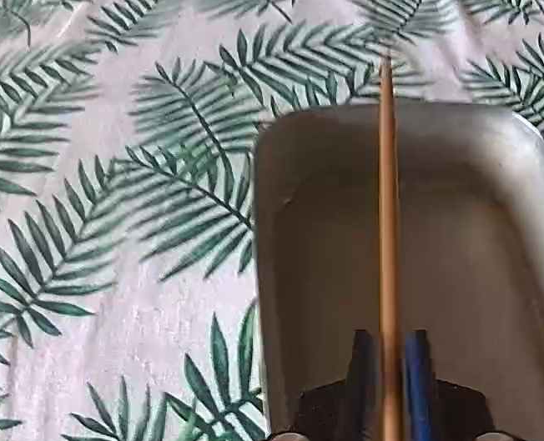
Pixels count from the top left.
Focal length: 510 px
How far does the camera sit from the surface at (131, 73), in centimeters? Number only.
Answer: 32.1
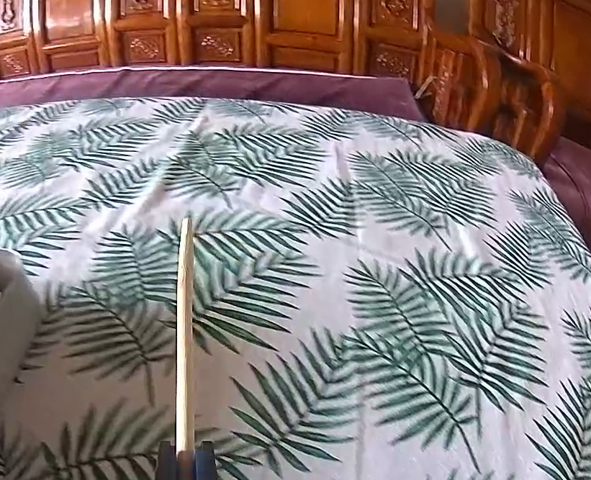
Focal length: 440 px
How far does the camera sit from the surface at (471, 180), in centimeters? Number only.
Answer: 52.8
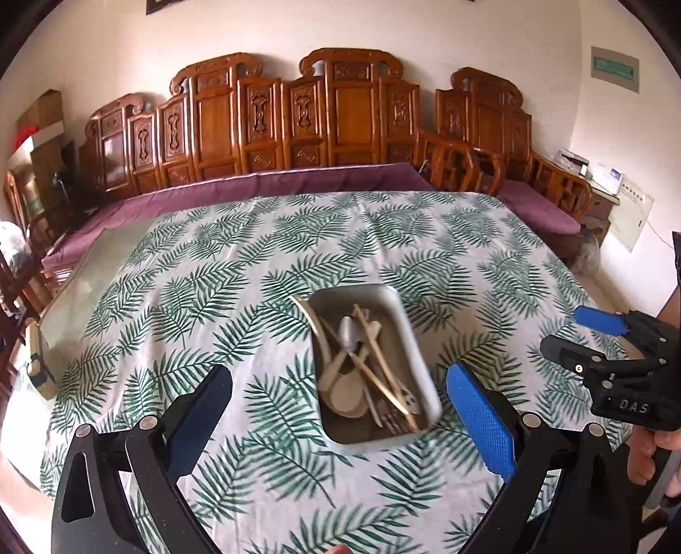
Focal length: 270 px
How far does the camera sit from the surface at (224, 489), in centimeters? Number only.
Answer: 20.1
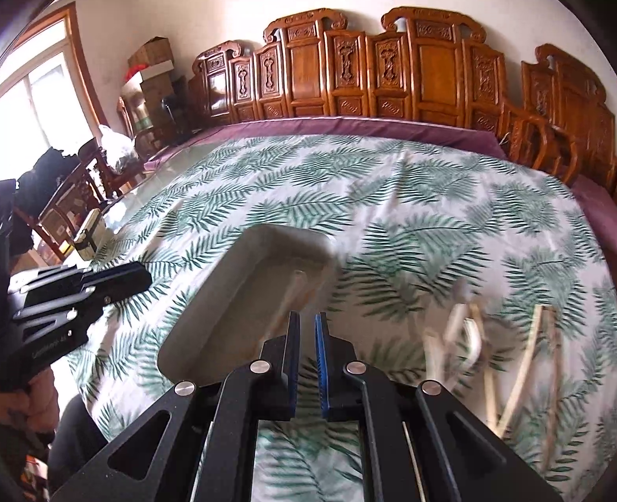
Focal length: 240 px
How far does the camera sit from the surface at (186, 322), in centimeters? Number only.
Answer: 22.3
